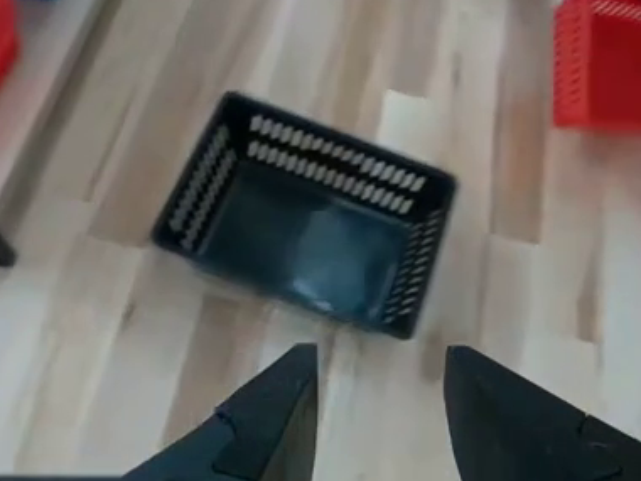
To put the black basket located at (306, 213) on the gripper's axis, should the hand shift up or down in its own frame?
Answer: down
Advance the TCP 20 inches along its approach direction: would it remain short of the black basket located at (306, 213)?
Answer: nope
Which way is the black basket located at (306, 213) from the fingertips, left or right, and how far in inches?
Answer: left 1.4 inches
